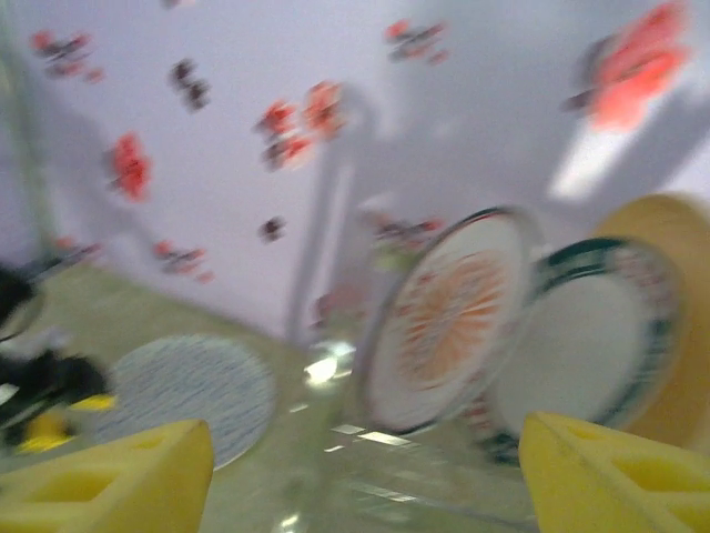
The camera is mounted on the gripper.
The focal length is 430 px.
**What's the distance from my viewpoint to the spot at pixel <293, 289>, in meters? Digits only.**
0.717

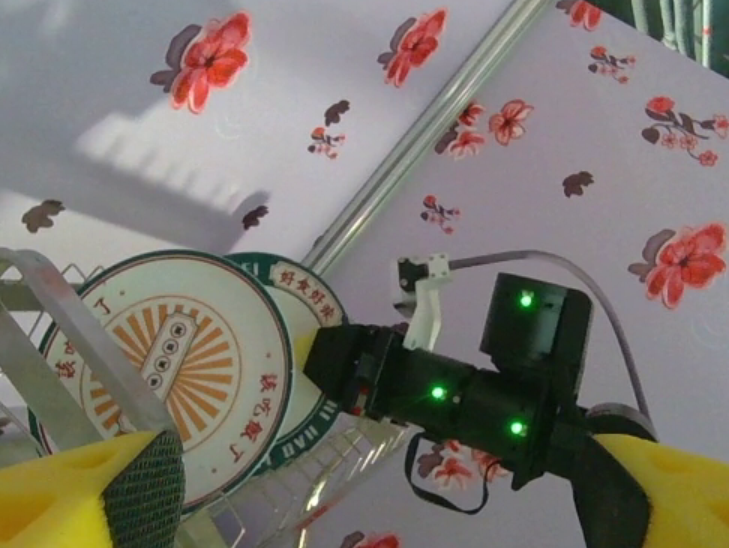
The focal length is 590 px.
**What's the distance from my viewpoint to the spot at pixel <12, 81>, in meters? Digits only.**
0.489

